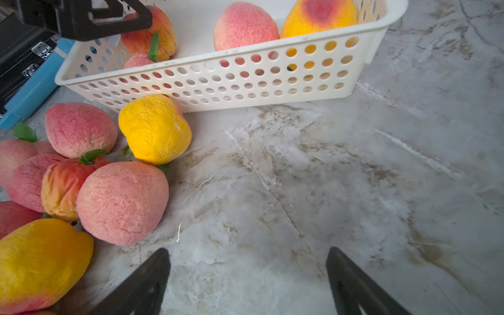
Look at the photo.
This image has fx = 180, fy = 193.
<question>How far forward until the jaws are level with the white basket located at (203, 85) in inches? No need to be exact. Just the number.</question>
<answer>5</answer>
<question>Distance and direction, both horizontal and vertical, from the gripper's aim to the white basket in inches? No need to be exact. Just the number. Use signs: + is left and up.</question>
<answer>2, 3</answer>
